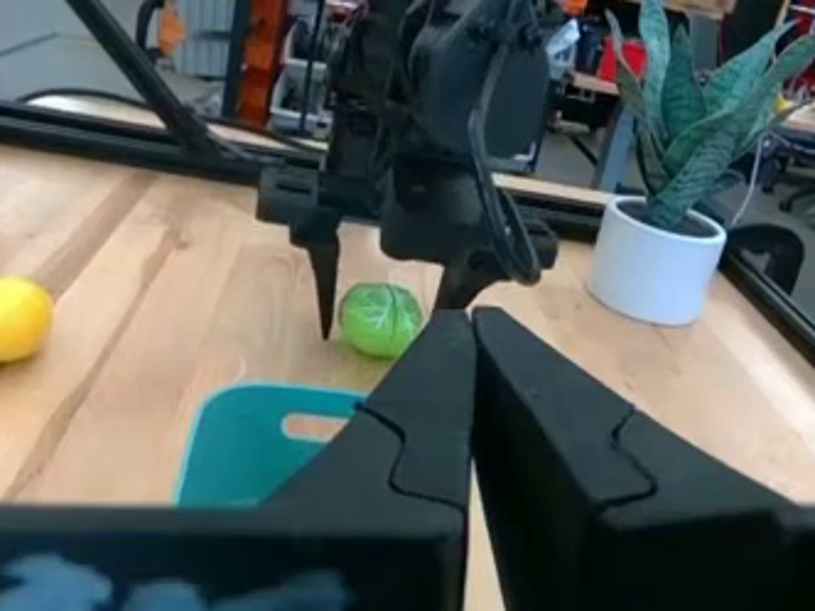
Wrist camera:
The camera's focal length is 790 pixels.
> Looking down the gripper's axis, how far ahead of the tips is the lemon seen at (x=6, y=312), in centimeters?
23.9 centimeters
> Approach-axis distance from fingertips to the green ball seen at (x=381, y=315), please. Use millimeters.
306 millimeters
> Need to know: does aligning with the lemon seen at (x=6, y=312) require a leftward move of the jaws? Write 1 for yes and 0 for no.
1
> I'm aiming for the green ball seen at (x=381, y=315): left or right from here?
Left
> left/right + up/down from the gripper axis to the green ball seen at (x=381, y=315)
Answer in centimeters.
1.5 centimeters to the left; 16.4 centimeters down
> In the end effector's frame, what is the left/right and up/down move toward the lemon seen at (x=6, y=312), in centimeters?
19.4 centimeters to the left; 12.7 centimeters down
